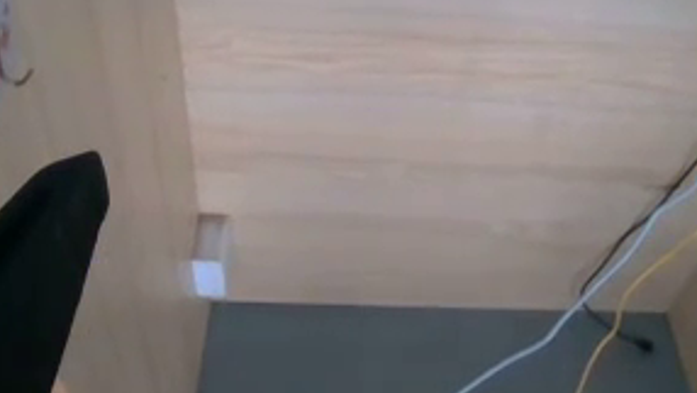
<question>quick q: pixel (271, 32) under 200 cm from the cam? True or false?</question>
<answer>true</answer>
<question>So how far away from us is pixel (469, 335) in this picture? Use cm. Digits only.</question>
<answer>124.0</answer>
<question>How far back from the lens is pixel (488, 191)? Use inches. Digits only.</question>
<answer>42.6</answer>
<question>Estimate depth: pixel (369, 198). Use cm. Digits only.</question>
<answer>109.4</answer>
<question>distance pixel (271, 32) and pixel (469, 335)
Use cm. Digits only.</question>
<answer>58.2</answer>
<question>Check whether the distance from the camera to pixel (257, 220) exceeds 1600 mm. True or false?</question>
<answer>false</answer>
